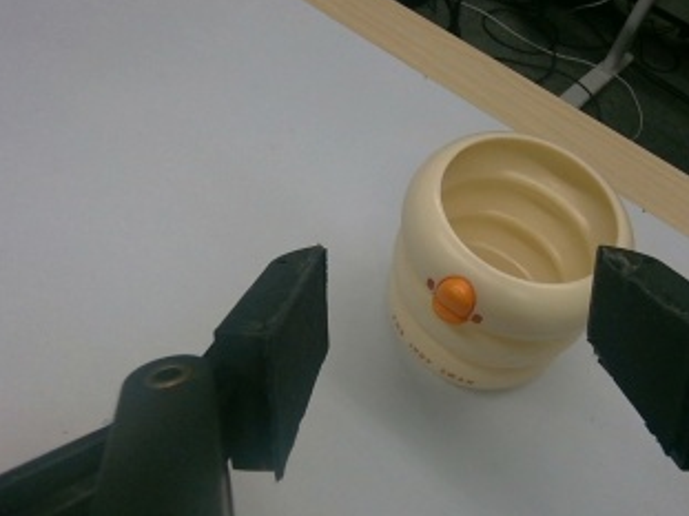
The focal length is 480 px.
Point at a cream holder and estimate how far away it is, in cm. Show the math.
Pixel: (512, 211)
Edges: (433, 369), (557, 149)
Apparent size = √((557 - 433)² + (369 - 149)²) = 253 px
Actual size ≈ 12.2 cm
Depth = focal length · actual size / apparent size = 480 · 12.2 / 253 = 23.1 cm
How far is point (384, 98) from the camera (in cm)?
37.5
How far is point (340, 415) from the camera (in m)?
0.239
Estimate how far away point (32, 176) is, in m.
0.285
